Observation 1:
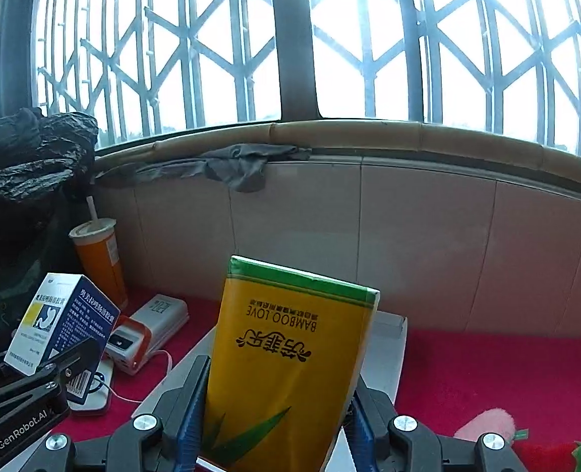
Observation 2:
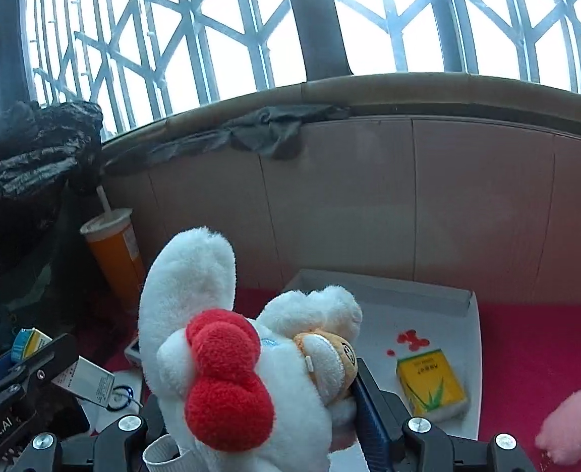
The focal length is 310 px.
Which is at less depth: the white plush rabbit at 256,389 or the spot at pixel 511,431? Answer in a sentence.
Of the white plush rabbit at 256,389 and the spot at pixel 511,431, nearest the camera position is the white plush rabbit at 256,389.
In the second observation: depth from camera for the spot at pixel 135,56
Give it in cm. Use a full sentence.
The distance from the camera to the spot at pixel 135,56 comes out to 60.6 cm.
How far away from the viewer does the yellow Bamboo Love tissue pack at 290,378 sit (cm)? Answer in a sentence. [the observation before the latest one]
From where the picture was taken, the yellow Bamboo Love tissue pack at 290,378 is about 8.2 cm away.
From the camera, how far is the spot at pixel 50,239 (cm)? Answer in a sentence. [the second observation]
The picture puts the spot at pixel 50,239 at a depth of 40.9 cm.
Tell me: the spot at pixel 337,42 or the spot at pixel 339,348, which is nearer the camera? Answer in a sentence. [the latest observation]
Of the spot at pixel 339,348 and the spot at pixel 337,42, the one nearer the lens is the spot at pixel 339,348.
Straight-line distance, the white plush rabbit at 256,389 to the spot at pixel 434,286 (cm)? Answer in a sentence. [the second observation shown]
The 3D distance between the white plush rabbit at 256,389 and the spot at pixel 434,286 comes to 36.6 cm.
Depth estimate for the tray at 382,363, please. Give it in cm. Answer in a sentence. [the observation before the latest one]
The estimated depth of the tray at 382,363 from the camera is 38.7 cm.
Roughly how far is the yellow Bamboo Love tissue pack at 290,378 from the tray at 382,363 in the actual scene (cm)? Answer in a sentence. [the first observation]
The 3D distance between the yellow Bamboo Love tissue pack at 290,378 and the tray at 382,363 comes to 35.6 cm.
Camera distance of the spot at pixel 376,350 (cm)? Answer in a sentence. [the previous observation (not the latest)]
The spot at pixel 376,350 appears at a camera distance of 41.5 cm.
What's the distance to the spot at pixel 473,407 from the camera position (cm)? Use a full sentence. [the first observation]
The distance from the camera to the spot at pixel 473,407 comes out to 29.7 cm.
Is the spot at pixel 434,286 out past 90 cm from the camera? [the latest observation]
no
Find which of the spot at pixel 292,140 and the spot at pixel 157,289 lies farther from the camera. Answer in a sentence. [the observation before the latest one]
Ranking the spot at pixel 292,140 and the spot at pixel 157,289 by depth, the farther comes out as the spot at pixel 157,289.
